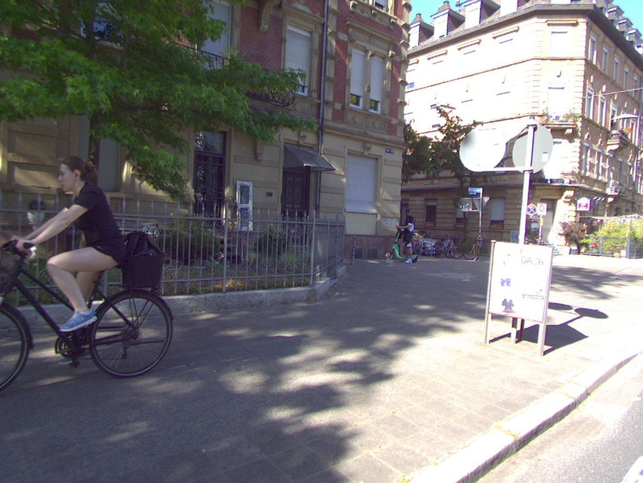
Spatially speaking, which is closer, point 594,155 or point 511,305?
point 511,305

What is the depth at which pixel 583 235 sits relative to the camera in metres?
32.4

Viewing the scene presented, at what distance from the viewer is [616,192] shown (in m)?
34.9

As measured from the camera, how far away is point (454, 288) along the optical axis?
10.1 metres

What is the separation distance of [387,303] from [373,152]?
9628mm

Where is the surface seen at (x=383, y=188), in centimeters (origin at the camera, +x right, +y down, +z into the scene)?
(226, -187, 1688)

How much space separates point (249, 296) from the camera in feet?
21.4

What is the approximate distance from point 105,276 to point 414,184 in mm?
36305

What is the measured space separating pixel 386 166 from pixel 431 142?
25.9 ft

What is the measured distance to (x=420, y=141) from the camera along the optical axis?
77.0 ft

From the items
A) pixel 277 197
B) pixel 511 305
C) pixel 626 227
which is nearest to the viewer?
pixel 511 305

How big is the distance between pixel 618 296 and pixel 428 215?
2707 cm

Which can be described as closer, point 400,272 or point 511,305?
point 511,305

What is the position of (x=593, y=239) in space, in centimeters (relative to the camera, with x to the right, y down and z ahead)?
(1847, -11, 3207)

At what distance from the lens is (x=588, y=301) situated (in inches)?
383

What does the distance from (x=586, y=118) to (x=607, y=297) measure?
25227mm

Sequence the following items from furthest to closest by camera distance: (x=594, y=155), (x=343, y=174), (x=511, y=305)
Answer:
(x=594, y=155) > (x=343, y=174) > (x=511, y=305)

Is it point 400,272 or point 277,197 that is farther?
point 277,197

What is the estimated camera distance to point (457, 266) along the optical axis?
15387mm

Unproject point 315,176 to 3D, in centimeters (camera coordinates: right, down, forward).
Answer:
(-20, -206, 1498)

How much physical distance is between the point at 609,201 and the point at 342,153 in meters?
28.7

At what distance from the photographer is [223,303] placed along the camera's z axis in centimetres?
625

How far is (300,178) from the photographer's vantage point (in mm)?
14723
